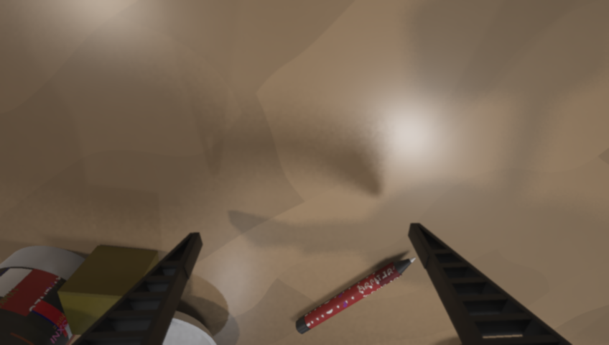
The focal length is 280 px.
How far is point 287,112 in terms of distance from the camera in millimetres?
124

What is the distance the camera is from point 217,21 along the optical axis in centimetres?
10.6

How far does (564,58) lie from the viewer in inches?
4.67

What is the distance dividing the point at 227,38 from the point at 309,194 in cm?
8.1

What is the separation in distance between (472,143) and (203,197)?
137mm

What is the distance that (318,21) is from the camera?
108 millimetres

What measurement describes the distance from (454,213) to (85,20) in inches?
7.57

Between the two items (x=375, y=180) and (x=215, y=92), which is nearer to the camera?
(x=215, y=92)

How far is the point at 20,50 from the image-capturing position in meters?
0.107

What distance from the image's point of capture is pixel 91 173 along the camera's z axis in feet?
0.437

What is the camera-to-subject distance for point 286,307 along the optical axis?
0.186 meters

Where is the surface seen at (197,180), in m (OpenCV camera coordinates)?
(-0.054, 0.004, 0.138)

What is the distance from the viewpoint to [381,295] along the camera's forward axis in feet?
0.608

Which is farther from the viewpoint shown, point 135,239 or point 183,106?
point 135,239

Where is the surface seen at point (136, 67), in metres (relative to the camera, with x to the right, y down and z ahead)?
(-0.068, -0.043, 0.112)

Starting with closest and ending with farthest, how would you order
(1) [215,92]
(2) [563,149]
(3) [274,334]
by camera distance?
(1) [215,92]
(2) [563,149]
(3) [274,334]

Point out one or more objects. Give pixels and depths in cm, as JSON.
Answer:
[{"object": "pen", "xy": [352, 295], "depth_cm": 17.2}, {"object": "cube", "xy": [102, 283], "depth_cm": 13.3}]

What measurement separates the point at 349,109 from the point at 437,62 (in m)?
0.041
